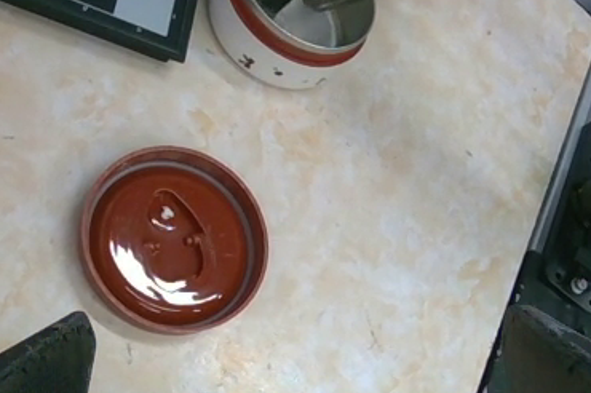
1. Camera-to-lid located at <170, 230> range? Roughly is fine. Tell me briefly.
Roughly 43 cm from the viewpoint.
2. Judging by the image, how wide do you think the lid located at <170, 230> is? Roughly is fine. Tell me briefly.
11 cm wide.
